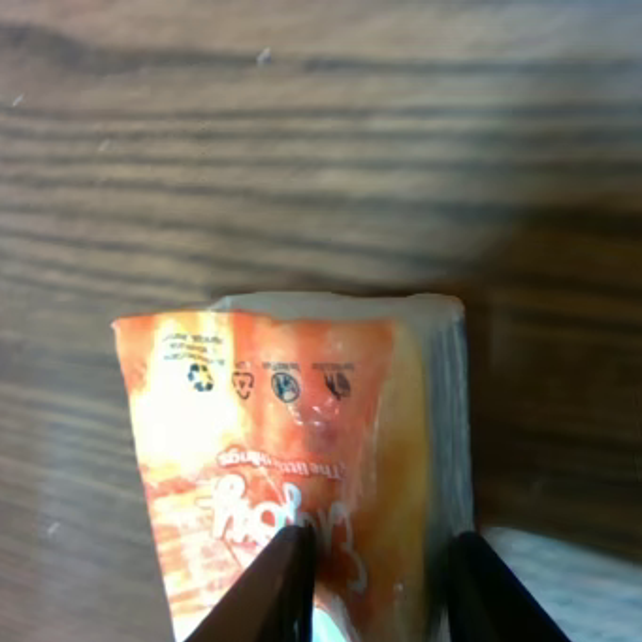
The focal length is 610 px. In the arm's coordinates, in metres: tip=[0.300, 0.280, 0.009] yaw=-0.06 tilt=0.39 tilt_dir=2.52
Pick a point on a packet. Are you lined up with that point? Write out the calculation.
Packet: pixel (298, 386)
Spot straight below the gripper: (385, 560)
Gap right in the image ≈ -0.012 m
Gap up in the image ≈ 0.028 m
Image right, in the arm's axes = (cos(yaw), sin(yaw)) = (cos(-0.06), sin(-0.06)) = (0.998, -0.060)
Image up, in the arm's axes = (-sin(yaw), cos(yaw)) = (0.060, 0.998)
Move = gap right × image right + gap up × image up = -0.012 × (0.998, -0.060) + 0.028 × (0.060, 0.998) = (-0.010, 0.029) m
Goal = tip + move = (0.300, 0.280) + (-0.010, 0.029) = (0.290, 0.309) m
Length of the move = √((-0.010)² + 0.029²) = 0.031 m
Lined up (within 0.02 m)? 0.031 ≥ 0.02, so no
